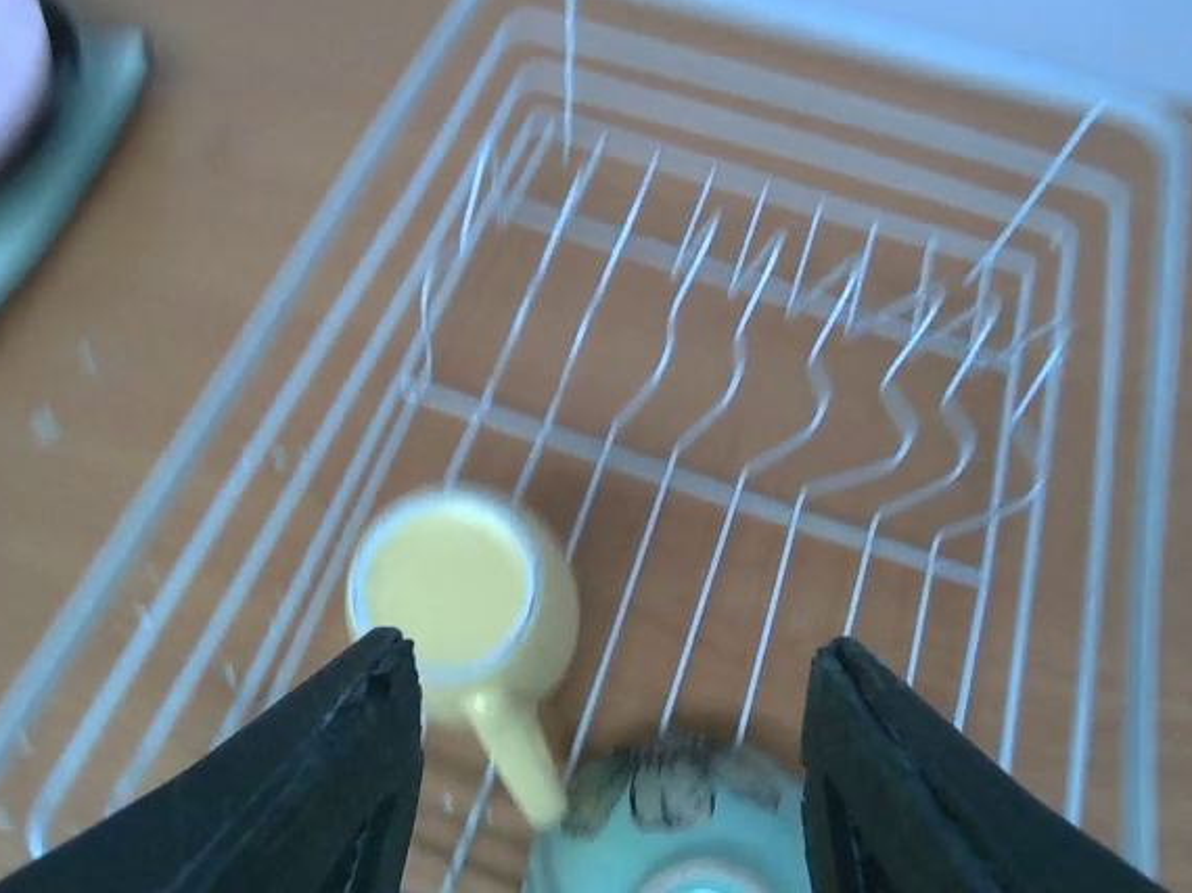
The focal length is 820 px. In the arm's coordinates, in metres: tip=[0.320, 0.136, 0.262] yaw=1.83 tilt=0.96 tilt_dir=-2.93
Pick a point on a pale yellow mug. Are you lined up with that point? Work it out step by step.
Pale yellow mug: pixel (454, 567)
Going straight down, the gripper lands at: (588, 766)
Error right in the image ≈ -0.042 m
Error up in the image ≈ 0.051 m
Image right, in the arm's axes = (cos(yaw), sin(yaw)) = (cos(1.83), sin(1.83)) = (-0.256, 0.967)
Image up, in the arm's axes = (-sin(yaw), cos(yaw)) = (-0.967, -0.256)
Move = error right · image right + error up · image up = -0.042 · (-0.256, 0.967) + 0.051 · (-0.967, -0.256) = (-0.039, -0.054) m
Goal = tip + move = (0.320, 0.136) + (-0.039, -0.054) = (0.281, 0.082) m
Length of the move = √((-0.039)² + (-0.054)²) = 0.067 m
Lined up (within 0.02 m)? 0.067 ≥ 0.02, so no
